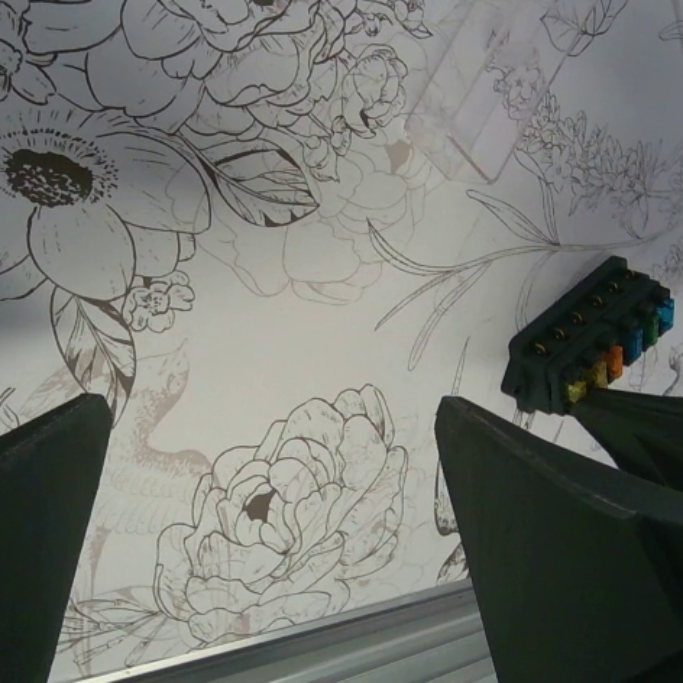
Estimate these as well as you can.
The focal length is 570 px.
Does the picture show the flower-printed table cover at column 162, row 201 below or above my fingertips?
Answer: above
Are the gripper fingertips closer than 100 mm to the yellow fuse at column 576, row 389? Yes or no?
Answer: no
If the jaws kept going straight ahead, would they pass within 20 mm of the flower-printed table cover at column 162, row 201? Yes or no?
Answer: no
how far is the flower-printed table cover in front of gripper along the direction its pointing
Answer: 64 mm
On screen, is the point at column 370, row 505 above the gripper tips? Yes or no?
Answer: no
